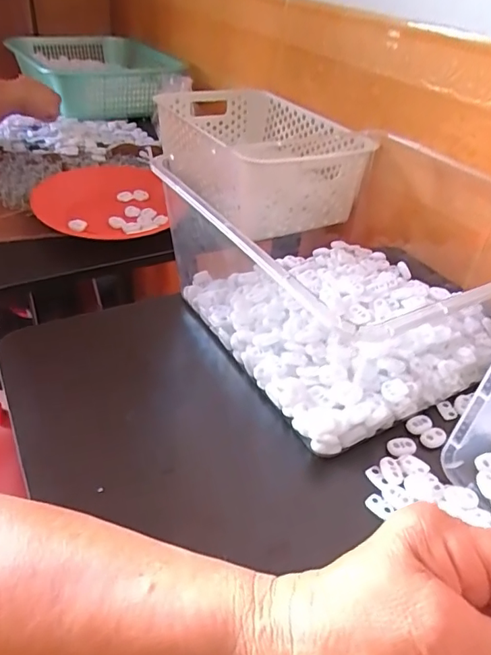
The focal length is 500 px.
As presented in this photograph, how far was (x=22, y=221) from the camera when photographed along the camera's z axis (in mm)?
612

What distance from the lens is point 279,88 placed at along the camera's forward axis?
1.021 metres

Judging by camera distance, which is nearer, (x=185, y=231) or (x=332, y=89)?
(x=185, y=231)

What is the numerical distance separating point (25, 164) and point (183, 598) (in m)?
0.710

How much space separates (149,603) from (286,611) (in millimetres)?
61

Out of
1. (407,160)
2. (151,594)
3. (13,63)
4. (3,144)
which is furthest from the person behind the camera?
(13,63)

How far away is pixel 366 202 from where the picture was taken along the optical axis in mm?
694

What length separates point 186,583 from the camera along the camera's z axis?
0.228 metres

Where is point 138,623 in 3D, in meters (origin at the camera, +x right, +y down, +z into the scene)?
(-0.046, 0.129, 0.220)

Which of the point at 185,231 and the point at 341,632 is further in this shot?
the point at 185,231

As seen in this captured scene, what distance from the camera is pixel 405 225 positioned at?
2.399 feet

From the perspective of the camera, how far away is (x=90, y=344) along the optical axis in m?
0.475

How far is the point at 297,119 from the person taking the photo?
0.779 meters

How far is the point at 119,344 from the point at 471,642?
1.218 feet

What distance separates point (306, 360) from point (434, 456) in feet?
0.407

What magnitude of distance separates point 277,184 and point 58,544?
1.523ft

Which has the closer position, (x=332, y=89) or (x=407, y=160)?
(x=407, y=160)

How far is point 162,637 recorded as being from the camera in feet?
0.709

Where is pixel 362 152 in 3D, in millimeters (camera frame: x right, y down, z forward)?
(152, -227, 642)

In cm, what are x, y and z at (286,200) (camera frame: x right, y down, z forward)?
(5.2, -15.8, 62.0)

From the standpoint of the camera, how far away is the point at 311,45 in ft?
2.954

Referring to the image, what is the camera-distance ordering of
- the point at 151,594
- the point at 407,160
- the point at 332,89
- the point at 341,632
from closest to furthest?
the point at 341,632 → the point at 151,594 → the point at 407,160 → the point at 332,89

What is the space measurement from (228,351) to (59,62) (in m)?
0.893
